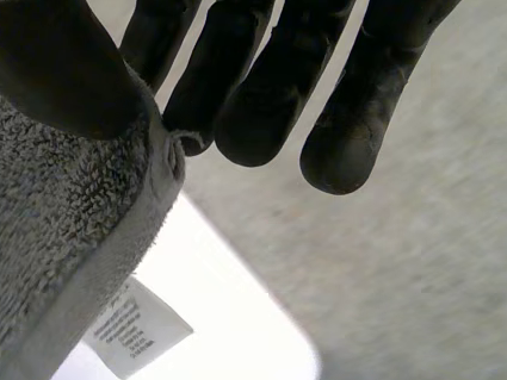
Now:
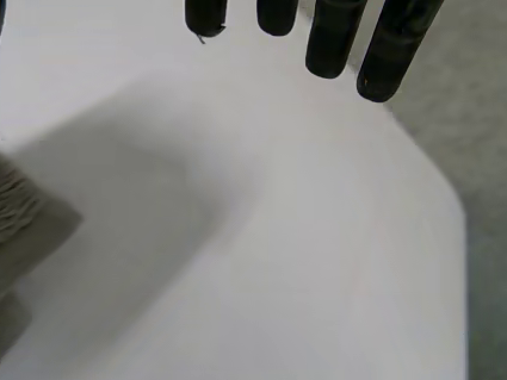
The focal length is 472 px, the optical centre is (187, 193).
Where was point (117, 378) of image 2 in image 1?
out of view
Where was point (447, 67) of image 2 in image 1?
[302, 267]
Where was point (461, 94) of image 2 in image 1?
[312, 285]
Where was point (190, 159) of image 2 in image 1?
[112, 345]
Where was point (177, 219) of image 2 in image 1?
out of view
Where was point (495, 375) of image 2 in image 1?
out of view
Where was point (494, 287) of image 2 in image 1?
out of view
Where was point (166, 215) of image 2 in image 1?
out of view
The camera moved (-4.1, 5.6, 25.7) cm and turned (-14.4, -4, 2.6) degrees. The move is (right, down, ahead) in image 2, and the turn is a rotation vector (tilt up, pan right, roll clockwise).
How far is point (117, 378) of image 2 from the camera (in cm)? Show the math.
In image 1: out of view, so can't triangulate
Estimated depth ~ 18.7 cm
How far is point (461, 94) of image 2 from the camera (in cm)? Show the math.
In image 1: (312, 285)
Lens distortion: small
Corrected for the turn = (312, 285) rotated by (14.4, 4, -2.6) degrees = (347, 159)
Disparity in x = 347 - 461 = -114 px
Pixels from centre = 347 - 187 = 160 px
Depth = (focal length * move right - pixels from centre * move ahead) / disparity = (472 * (-4.1) - 160 * 25.7) / (-114) = (-1935.2 - 4112) / (-114) = -6047.2 / (-114) = 53.0 cm
